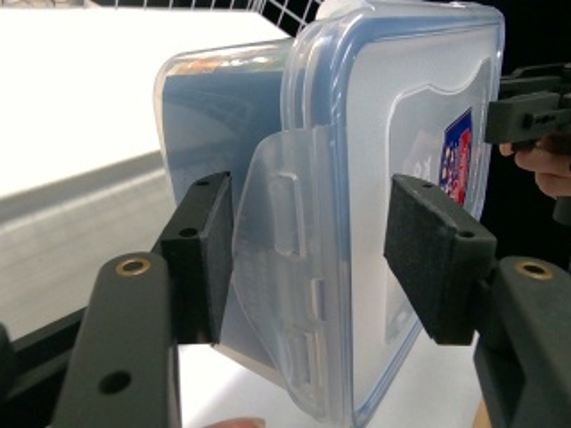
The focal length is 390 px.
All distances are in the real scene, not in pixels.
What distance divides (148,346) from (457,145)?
20.0cm

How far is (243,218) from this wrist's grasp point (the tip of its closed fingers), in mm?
25

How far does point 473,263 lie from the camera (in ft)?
0.255

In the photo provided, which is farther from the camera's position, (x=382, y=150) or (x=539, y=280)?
(x=382, y=150)

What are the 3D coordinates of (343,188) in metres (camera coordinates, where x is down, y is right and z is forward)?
(-0.006, 0.014, 0.097)

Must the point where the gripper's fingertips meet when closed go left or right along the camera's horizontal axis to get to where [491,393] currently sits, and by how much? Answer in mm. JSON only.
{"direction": "right", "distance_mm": 27}

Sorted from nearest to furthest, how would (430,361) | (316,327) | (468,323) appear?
(468,323)
(316,327)
(430,361)

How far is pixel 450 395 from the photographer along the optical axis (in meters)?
0.420

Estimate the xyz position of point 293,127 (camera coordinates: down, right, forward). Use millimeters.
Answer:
(-22, 2, 96)

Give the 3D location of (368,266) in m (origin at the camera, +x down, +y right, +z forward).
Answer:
(0.017, 0.027, 0.126)

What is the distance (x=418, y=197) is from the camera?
93 millimetres

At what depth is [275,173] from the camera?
0.103 metres

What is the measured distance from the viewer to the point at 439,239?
0.082 meters

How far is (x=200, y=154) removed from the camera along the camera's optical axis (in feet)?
0.438

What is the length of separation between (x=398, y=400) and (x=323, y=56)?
391mm

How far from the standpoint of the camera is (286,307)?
120 millimetres

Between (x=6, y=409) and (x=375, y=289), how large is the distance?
0.110 meters

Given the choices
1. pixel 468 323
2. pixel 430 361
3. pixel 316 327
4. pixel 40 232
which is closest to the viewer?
pixel 468 323

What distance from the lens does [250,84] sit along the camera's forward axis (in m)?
0.106

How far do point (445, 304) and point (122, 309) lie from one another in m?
0.063

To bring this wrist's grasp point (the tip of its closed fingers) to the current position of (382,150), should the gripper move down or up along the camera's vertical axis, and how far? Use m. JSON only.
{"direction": "up", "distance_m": 0.022}

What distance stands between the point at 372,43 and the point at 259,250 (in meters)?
0.067

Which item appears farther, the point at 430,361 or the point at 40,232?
the point at 430,361

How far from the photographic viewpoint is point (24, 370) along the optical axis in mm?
64

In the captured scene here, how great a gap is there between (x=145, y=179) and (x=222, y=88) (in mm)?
363

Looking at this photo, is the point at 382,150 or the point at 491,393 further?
the point at 382,150

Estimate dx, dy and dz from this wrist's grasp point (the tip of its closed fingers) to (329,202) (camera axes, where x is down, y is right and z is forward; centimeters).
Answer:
(-0.5, 0.1, -1.4)
